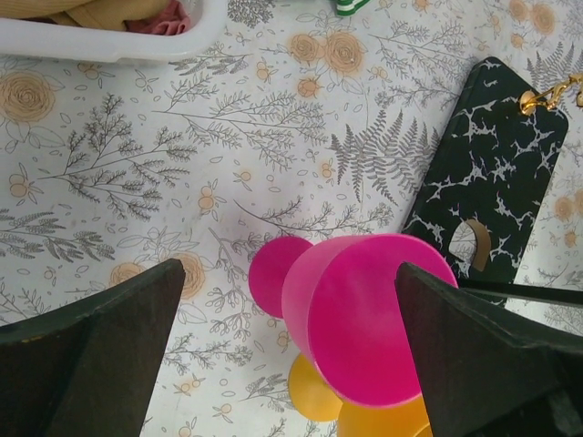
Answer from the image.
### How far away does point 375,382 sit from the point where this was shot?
I'd estimate 16.2 cm.

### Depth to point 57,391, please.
7.1 cm from the camera.

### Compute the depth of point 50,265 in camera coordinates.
I'd say 26.7 cm.

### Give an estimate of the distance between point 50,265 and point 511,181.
Roughly 44.7 cm.

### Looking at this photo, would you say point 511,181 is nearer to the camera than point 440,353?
no

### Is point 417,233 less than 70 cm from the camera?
yes

